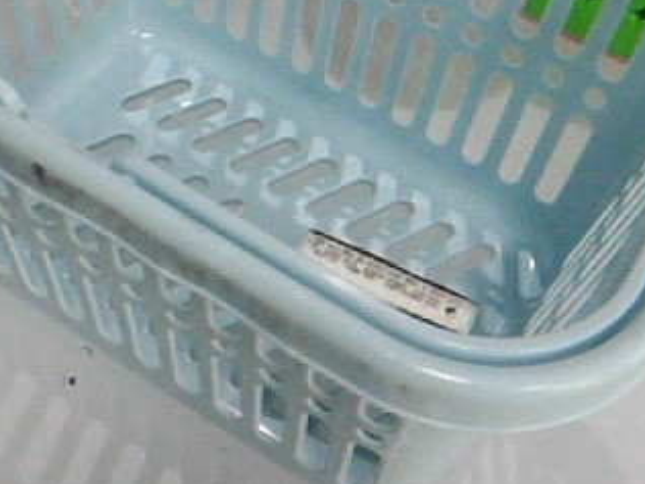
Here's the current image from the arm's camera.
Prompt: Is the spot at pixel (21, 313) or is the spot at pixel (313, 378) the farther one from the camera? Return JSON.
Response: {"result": "spot at pixel (21, 313)"}

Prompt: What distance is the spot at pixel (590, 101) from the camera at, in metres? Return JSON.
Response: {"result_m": 0.416}

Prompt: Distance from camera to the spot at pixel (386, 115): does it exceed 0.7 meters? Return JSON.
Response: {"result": false}

